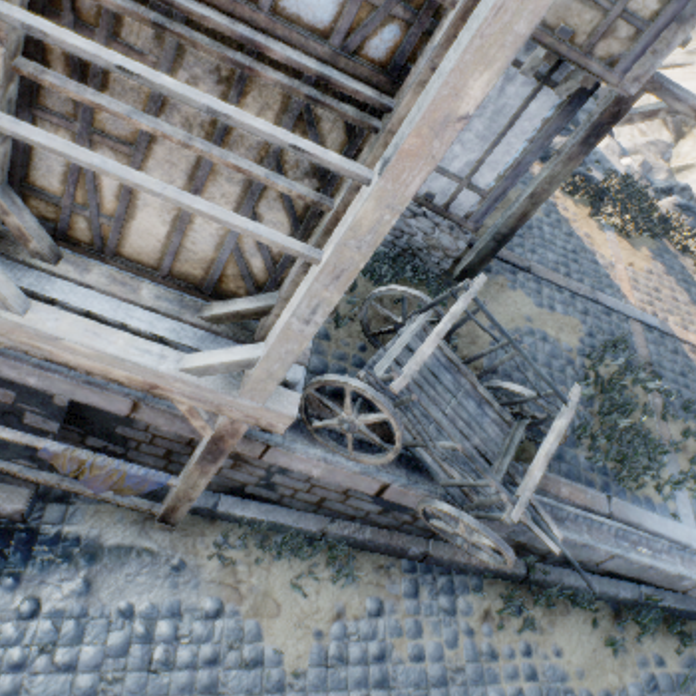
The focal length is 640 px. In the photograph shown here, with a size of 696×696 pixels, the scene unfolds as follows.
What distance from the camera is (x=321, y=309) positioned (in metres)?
4.89

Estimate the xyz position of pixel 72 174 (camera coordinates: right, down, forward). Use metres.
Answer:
(-2.33, -1.50, 5.33)

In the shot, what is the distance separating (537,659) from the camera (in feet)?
29.5

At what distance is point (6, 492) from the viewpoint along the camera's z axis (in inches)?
321

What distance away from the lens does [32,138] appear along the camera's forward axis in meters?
4.04

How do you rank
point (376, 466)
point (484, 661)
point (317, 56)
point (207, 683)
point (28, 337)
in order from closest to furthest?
point (317, 56)
point (28, 337)
point (376, 466)
point (207, 683)
point (484, 661)

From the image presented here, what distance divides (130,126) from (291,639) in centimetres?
630

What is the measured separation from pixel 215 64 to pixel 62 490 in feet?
19.3

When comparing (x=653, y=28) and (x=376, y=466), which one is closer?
(x=653, y=28)

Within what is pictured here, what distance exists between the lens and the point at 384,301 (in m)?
8.93

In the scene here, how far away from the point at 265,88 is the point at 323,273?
56.6 inches

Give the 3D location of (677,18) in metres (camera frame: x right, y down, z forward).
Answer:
(3.30, -3.29, 5.73)

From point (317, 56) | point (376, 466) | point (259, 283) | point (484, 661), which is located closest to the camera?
point (317, 56)

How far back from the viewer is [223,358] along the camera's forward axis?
5713mm

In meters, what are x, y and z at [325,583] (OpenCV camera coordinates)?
(-0.26, 2.89, 8.82)

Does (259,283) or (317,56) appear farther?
(259,283)

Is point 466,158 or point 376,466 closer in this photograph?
point 376,466

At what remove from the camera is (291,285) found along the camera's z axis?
5.61 m

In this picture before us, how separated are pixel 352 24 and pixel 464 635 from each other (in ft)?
25.4

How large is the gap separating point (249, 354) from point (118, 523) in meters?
4.10

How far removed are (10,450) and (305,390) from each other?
356 cm

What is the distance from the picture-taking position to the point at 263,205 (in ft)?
17.7

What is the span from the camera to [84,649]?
784 centimetres
